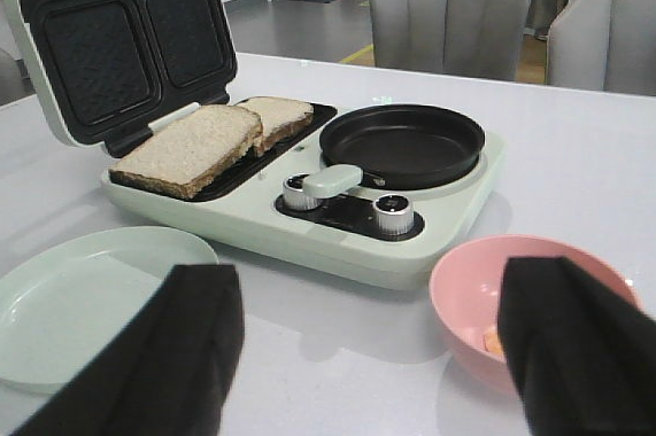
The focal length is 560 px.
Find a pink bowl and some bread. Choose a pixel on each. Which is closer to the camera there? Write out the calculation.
Pink bowl: at (467, 275), depth: about 41.8 cm
Bread: at (188, 154), depth: about 54.4 cm
Depths: 41.8 < 54.4
Answer: pink bowl
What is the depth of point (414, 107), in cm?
63.3
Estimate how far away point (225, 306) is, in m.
0.099
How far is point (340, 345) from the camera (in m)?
0.420
